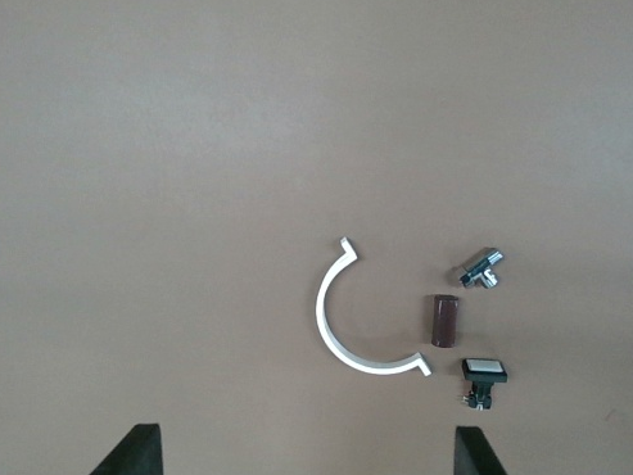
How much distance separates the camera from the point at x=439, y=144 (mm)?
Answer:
596 mm
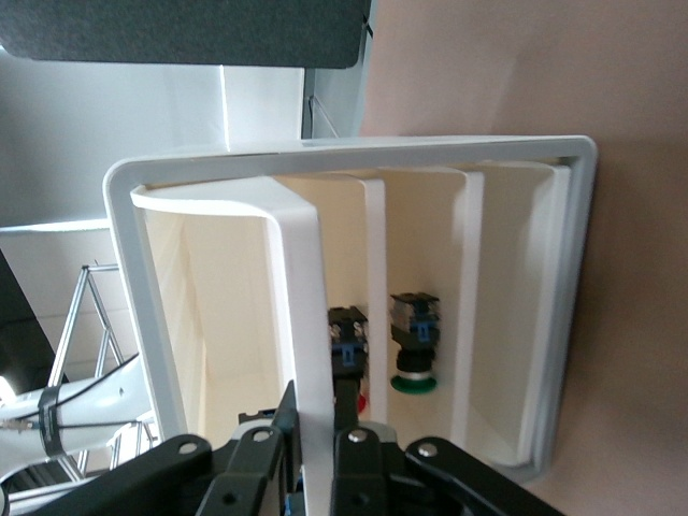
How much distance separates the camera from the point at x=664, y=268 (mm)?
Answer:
241 mm
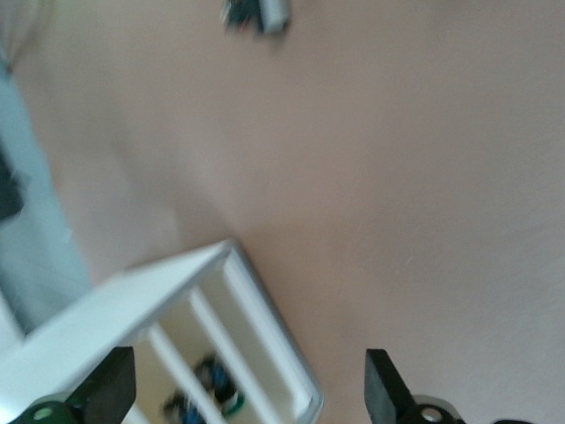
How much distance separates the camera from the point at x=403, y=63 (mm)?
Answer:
320 mm
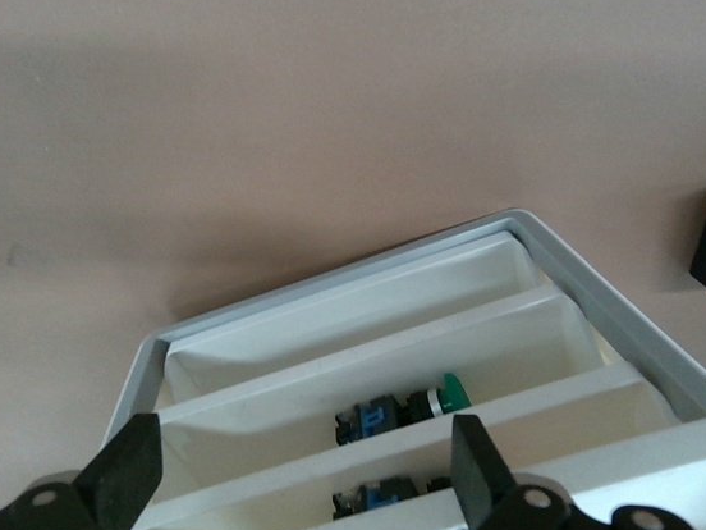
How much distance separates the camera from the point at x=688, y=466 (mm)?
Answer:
172 mm
